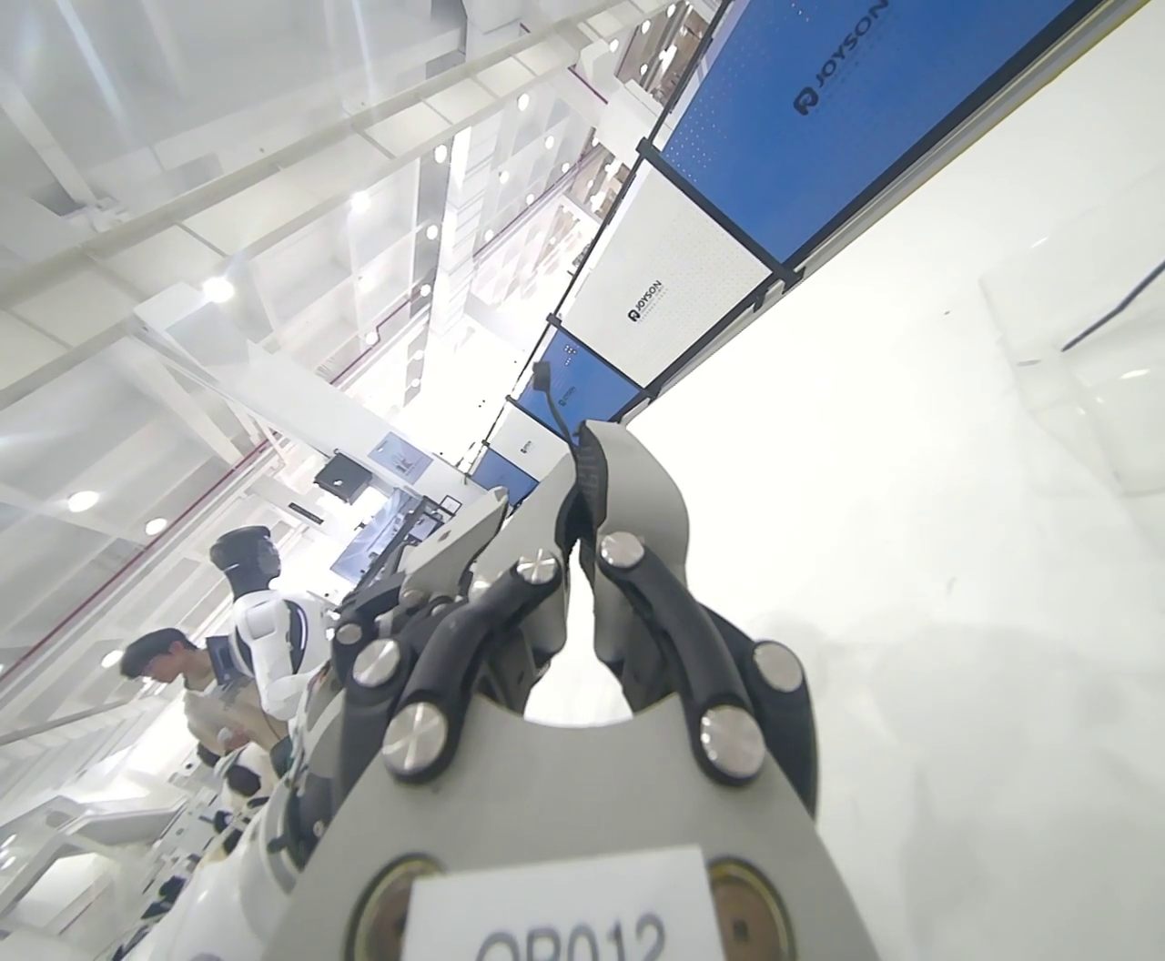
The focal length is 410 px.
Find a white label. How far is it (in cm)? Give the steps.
Pixel: (644, 905)
Opposite edges: (410, 903), (712, 903)
Span in pixels = 712 - 410 = 302 px
True span ≈ 3.3 cm
Distance from the camera = focal length × true span / span in pixels = 410 × 3.3 / 302 = 4.5 cm
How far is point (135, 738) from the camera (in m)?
4.181
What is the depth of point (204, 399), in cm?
386.2
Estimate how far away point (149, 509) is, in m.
4.238
